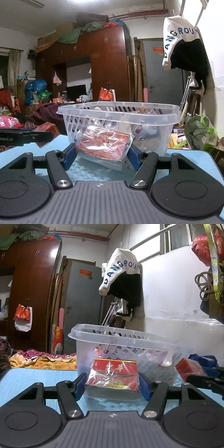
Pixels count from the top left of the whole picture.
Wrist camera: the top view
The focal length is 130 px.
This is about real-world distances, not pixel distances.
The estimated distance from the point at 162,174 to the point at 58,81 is 3.4 meters.
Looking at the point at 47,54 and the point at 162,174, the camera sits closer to the point at 162,174.
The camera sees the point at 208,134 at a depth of 0.6 meters.
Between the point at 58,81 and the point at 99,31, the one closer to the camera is the point at 99,31.
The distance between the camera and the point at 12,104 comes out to 2.6 meters.
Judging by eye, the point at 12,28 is 2.3 meters from the camera.
